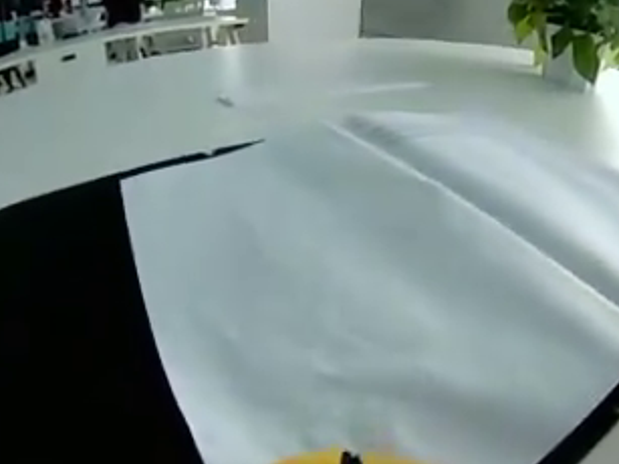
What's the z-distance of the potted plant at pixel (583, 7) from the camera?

Roughly 60.9 cm

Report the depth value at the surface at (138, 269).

Roughly 20.3 cm

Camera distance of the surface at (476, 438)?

Roughly 11.7 cm

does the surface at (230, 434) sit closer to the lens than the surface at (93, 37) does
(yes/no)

Yes

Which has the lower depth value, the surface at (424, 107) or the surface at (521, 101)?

The surface at (424, 107)

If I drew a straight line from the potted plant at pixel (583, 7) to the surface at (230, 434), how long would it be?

Roughly 88.8 cm

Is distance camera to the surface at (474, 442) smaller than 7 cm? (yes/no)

No

